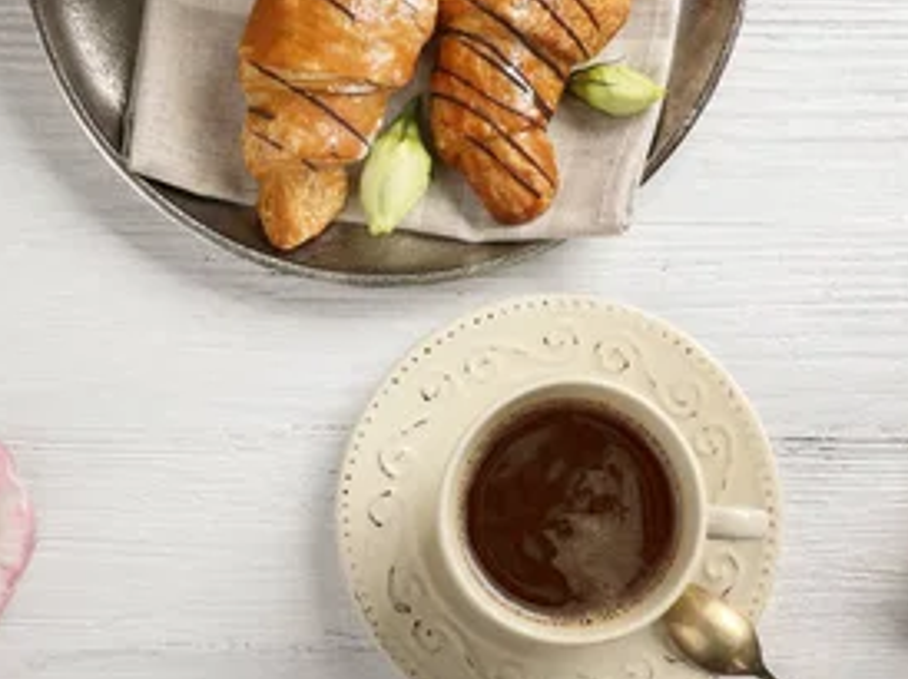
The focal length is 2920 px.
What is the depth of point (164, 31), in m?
0.997
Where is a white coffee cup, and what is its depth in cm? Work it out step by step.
Pixel: (624, 614)
Edges: (429, 561), (763, 511)
Size in the image = √((763 - 429)² + (561 - 511)²) = 338 px
Actual size ≈ 11.1 cm
Distance = focal length · actual size / size in the image = 2920 · 11.1 / 338 = 95.9 cm
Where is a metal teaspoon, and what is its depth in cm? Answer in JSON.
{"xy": [743, 657], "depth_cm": 96.8}
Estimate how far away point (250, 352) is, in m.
1.027
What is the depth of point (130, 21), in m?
1.004
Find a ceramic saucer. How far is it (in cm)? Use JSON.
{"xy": [415, 481], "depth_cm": 100.7}
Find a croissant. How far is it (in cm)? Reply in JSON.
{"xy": [339, 34], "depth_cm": 96.9}
